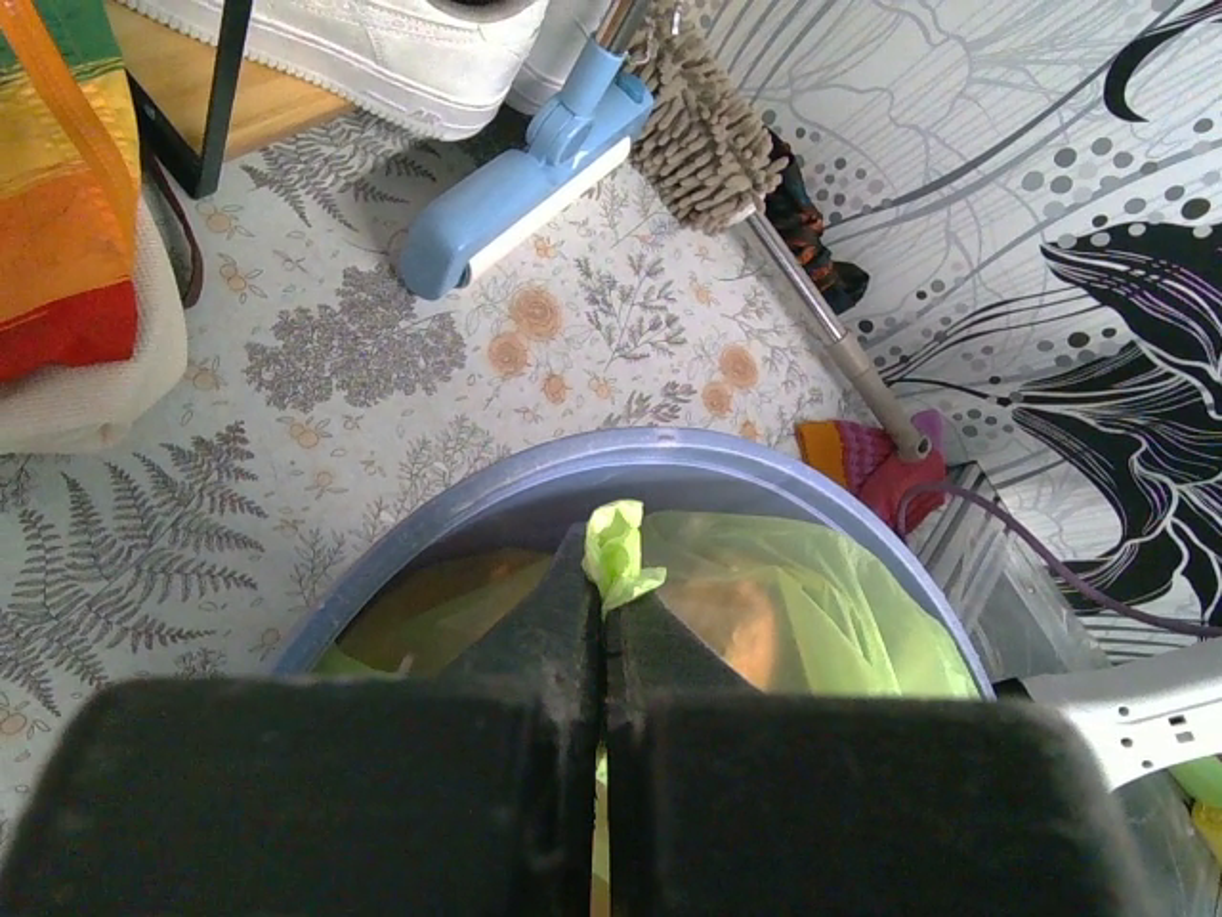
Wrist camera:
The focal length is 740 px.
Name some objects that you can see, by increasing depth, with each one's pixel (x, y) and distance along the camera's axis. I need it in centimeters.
- blue squeegee mop: [590, 125]; 45.6 cm
- beige microfiber duster: [705, 151]; 57.9 cm
- clear plastic container: [1024, 627]; 74.2 cm

